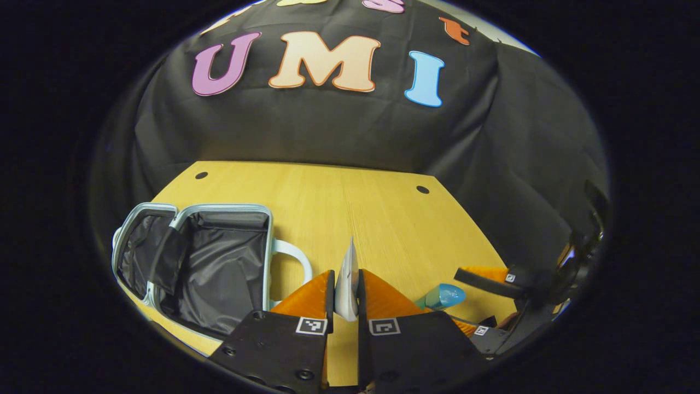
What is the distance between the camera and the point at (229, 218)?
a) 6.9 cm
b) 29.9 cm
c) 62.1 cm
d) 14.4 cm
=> b) 29.9 cm
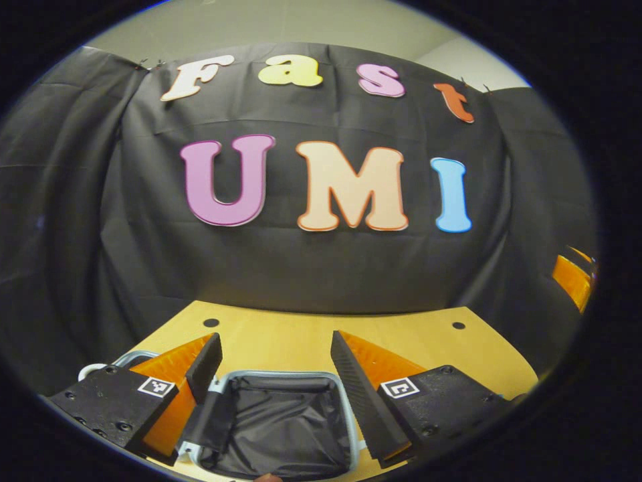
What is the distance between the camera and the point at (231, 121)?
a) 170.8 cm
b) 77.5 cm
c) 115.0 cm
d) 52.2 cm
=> d) 52.2 cm
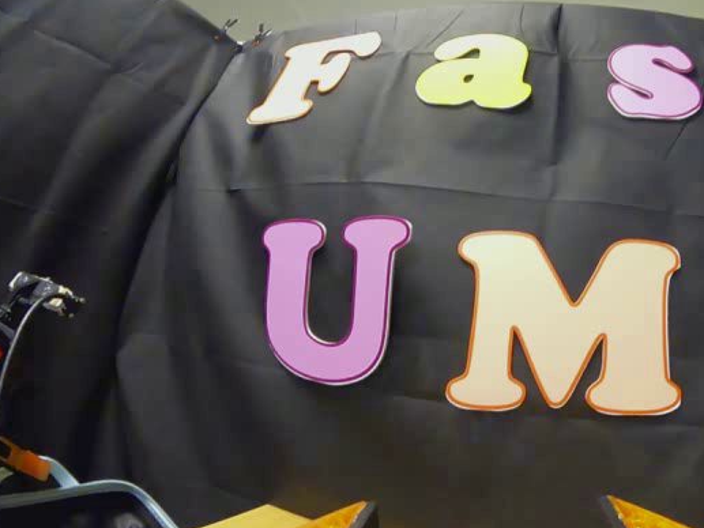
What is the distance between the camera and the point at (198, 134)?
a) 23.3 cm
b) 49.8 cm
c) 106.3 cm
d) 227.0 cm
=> c) 106.3 cm
